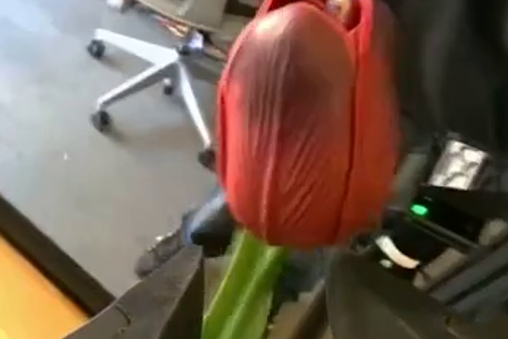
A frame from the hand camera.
1. In 3D, how far are the fingertips from the red tulip located at x=309, y=107 (mm)? Roughly is fine.
about 41 mm
